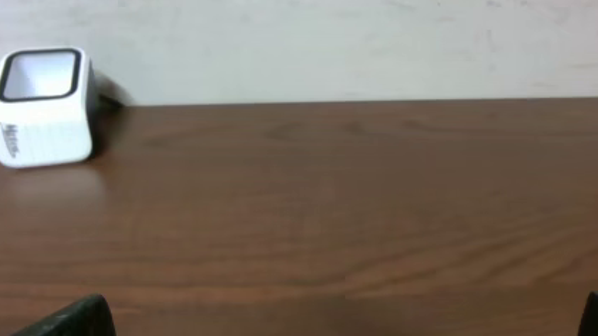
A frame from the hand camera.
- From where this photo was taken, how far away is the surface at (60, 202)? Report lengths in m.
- Looks like 0.425 metres.
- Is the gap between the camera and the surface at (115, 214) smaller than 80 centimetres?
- Yes.
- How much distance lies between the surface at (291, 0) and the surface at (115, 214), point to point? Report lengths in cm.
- 30.7 centimetres or so.
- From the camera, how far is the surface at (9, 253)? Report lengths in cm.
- Roughly 36.7 centimetres.
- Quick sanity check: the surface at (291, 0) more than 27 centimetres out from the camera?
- Yes.
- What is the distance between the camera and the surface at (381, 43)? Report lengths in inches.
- The camera is 22.2 inches from the surface at (381, 43).
